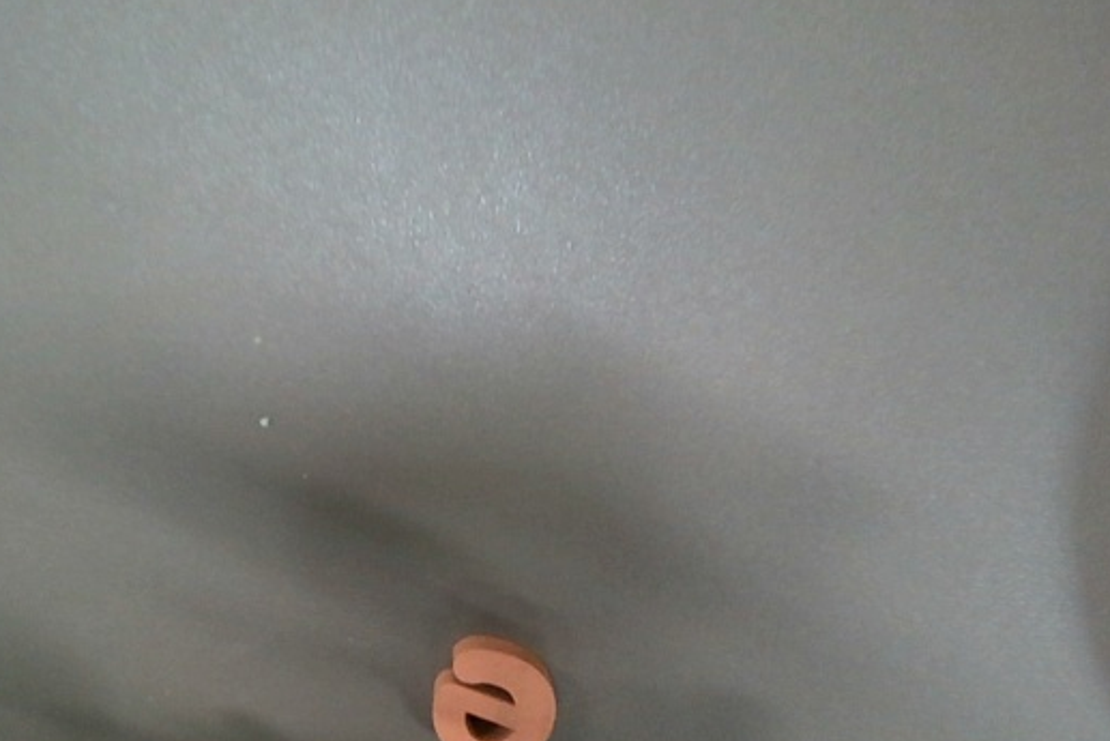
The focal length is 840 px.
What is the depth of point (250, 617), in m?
0.172
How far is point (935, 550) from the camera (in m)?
0.173
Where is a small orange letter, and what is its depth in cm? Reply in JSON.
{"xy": [497, 696], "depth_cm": 17.0}
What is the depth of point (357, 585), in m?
0.171
